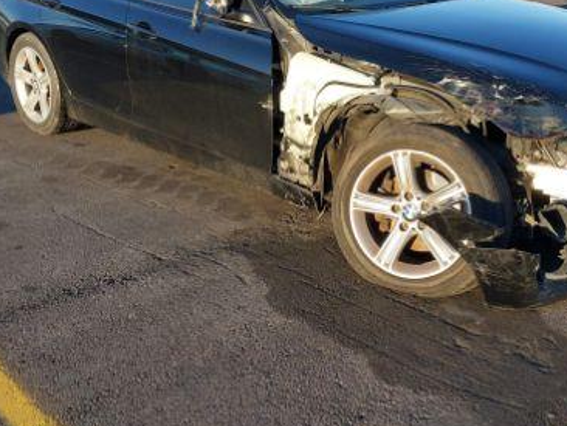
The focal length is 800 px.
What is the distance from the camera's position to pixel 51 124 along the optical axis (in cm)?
578

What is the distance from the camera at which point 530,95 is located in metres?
3.18

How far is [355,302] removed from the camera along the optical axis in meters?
3.55

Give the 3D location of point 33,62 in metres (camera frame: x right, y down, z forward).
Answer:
(-1.81, -1.09, 5.77)

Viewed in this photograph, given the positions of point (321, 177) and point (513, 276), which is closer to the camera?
point (513, 276)

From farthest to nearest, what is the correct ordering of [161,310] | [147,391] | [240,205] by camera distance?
1. [240,205]
2. [161,310]
3. [147,391]

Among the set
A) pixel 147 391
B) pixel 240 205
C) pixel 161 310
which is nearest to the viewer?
pixel 147 391

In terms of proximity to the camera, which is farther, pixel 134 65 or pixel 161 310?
pixel 134 65

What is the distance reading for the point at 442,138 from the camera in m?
3.29

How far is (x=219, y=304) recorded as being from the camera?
3555 millimetres

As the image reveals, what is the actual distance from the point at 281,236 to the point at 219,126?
679mm

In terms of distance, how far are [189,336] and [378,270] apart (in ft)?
2.94

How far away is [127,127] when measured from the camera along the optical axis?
4994 mm

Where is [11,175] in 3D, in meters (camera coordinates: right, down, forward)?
(-1.75, -0.24, 5.21)

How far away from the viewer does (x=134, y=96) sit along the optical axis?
15.8 ft

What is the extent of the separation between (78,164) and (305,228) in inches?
74.4

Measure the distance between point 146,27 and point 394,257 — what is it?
6.85 ft

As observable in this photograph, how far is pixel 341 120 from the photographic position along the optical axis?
12.3 ft

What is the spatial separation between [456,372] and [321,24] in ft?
5.85

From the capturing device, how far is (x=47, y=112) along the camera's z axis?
5789 millimetres

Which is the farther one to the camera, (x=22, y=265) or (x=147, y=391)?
(x=22, y=265)

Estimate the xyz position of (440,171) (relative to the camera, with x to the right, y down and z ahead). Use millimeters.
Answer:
(682, -181, 3428)

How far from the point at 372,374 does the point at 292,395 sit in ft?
1.09
